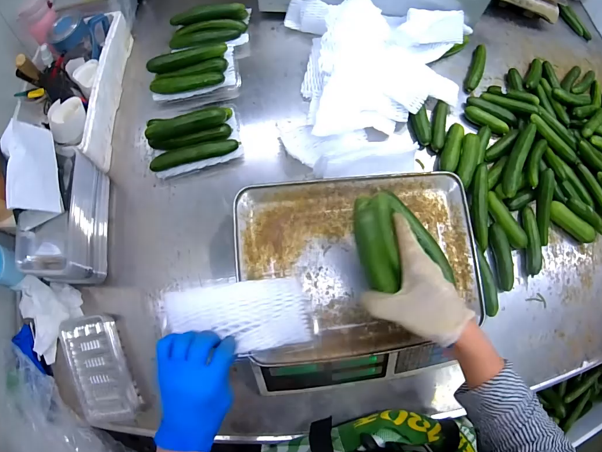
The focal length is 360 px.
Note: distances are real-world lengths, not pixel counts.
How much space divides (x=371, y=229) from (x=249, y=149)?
0.34 m

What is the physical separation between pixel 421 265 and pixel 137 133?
1.875ft

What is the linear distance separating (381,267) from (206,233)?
33.0cm

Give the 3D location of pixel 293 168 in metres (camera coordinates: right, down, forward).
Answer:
(-0.013, -0.099, 0.613)

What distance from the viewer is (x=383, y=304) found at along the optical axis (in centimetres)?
35.3

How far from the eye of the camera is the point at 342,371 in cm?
48.9

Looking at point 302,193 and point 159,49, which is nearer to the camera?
point 302,193

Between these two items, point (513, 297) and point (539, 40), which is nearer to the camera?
point (513, 297)

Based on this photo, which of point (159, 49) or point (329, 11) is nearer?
point (329, 11)

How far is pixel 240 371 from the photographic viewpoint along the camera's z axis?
0.54 m

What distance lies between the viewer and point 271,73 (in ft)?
2.19

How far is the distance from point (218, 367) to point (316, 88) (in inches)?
19.87

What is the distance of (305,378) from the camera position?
493 millimetres

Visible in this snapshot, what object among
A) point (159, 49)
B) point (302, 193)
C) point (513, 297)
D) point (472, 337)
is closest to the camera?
point (472, 337)

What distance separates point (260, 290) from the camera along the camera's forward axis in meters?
0.41

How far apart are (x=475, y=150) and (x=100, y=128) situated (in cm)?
69.1

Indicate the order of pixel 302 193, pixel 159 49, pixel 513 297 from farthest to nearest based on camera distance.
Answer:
pixel 159 49 → pixel 513 297 → pixel 302 193

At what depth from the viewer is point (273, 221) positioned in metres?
0.48

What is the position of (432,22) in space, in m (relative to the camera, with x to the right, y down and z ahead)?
(0.262, -0.416, 0.606)

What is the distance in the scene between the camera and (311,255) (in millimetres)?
477

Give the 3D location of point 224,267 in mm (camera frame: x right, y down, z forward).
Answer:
(-126, 68, 575)

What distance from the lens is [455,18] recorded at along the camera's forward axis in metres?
0.60

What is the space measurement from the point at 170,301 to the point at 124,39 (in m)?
0.57
